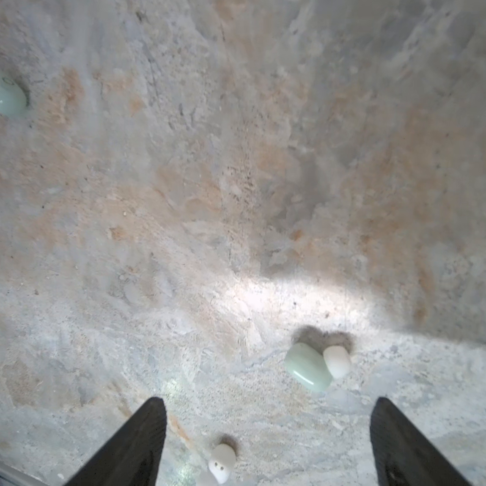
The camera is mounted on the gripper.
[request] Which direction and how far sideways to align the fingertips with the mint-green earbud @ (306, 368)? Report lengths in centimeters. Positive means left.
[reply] -2.1
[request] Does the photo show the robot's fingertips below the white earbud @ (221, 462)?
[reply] no
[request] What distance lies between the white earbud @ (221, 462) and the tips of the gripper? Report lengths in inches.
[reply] 3.8
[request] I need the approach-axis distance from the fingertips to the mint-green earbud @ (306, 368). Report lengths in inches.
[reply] 1.3
